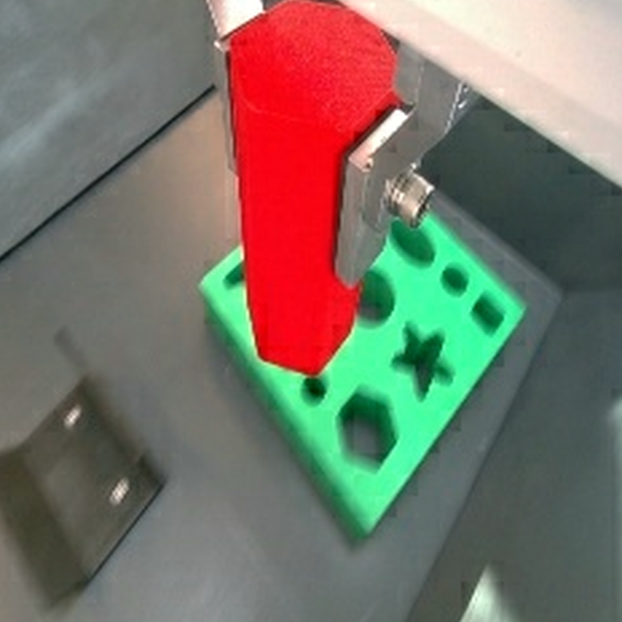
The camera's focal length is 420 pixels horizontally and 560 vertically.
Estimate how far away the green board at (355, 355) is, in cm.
39.7
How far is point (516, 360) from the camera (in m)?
0.44
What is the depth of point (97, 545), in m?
0.35
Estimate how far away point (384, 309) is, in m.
0.44
